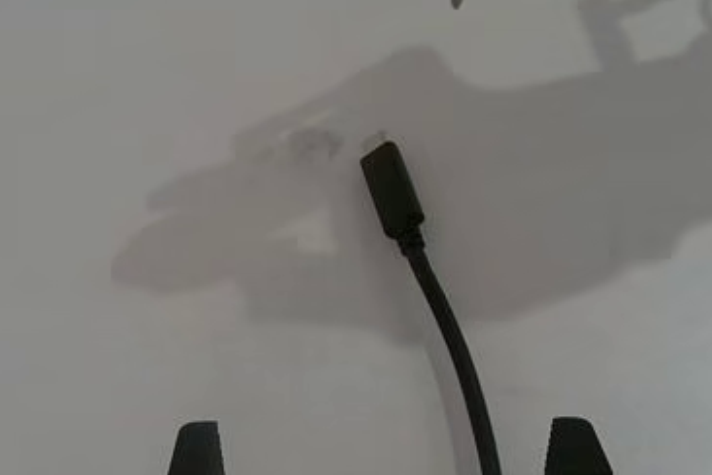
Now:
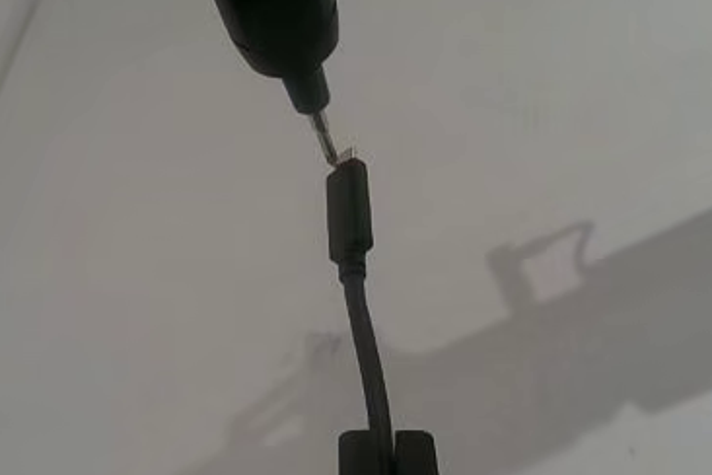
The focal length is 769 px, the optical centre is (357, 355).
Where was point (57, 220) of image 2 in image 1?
out of view
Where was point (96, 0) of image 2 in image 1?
out of view
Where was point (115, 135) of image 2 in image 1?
out of view
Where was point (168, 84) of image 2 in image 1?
out of view
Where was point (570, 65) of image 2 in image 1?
out of view
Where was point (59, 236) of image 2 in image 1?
out of view
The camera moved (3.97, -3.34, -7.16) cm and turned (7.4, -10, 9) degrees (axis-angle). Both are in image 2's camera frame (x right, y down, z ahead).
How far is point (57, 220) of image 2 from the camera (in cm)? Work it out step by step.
In image 1: out of view, so can't triangulate
Estimated depth: about 42.9 cm
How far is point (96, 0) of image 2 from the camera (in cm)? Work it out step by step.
In image 1: out of view, so can't triangulate
Estimated depth: about 56.5 cm
